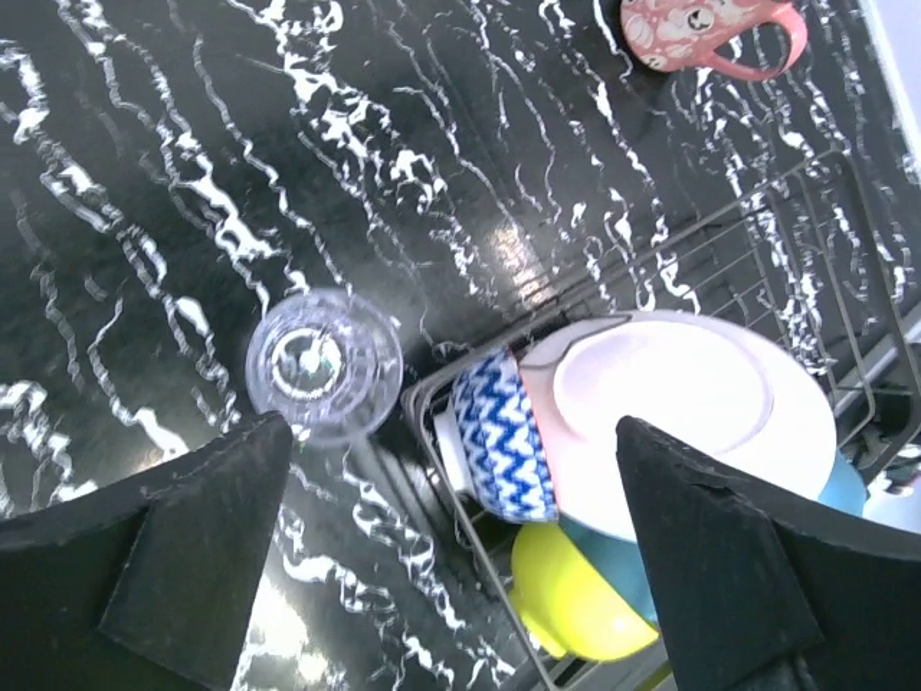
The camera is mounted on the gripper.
Input: For the cup to switch to the other side of the gripper, must it move right or left in the camera's view?
Output: Left.
Input: Would a small pan to the left move the cup closer to the edge of the picture?
Output: Yes.
